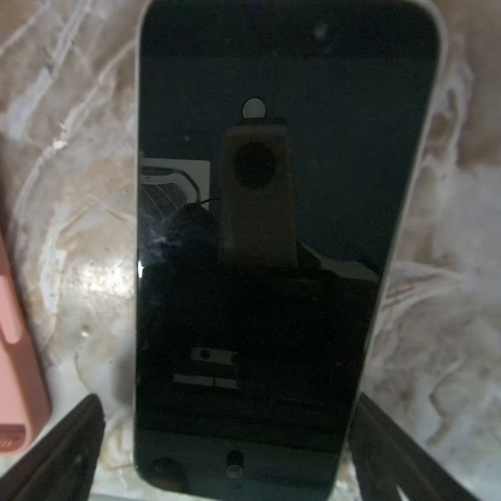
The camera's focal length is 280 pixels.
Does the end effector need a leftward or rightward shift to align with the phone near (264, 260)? right
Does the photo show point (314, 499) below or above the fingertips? below
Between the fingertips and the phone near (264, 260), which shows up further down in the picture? the fingertips
